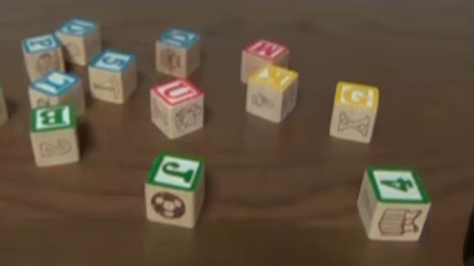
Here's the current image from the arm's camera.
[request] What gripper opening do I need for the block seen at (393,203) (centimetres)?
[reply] 4.1 cm.
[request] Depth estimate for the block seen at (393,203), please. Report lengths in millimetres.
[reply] 295 mm.
